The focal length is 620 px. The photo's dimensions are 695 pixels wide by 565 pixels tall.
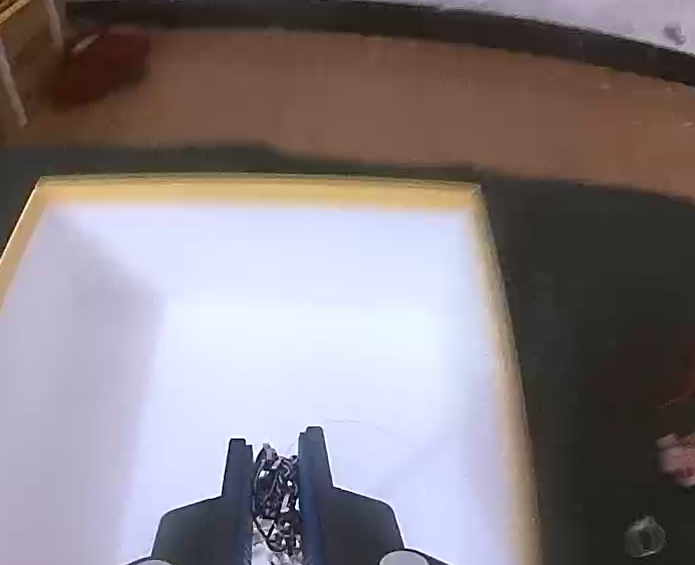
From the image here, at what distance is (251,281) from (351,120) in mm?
993

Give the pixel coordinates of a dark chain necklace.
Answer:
(277, 503)

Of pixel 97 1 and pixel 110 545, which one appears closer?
pixel 110 545

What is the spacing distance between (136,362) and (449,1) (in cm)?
140.8

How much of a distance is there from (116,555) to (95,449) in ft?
0.213

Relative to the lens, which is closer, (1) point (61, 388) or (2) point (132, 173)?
(1) point (61, 388)

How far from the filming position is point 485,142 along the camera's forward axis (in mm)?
1282

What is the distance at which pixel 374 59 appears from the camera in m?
1.469

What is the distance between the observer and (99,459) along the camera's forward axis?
314mm

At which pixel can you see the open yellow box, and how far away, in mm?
(488, 289), 277 mm

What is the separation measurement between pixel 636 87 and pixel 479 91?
1.632 feet

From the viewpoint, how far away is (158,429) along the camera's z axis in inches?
13.01

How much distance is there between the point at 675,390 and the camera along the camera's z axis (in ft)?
1.229

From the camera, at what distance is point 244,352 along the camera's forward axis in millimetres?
366

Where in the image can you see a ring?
(646, 538)

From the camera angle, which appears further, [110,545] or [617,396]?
[617,396]

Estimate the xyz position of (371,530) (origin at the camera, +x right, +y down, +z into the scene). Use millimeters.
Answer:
(4, 38, 89)

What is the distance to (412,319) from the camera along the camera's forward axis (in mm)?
387

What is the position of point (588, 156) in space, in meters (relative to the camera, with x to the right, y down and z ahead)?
(0.541, -0.279, 1.282)

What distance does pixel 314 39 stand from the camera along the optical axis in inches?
59.86
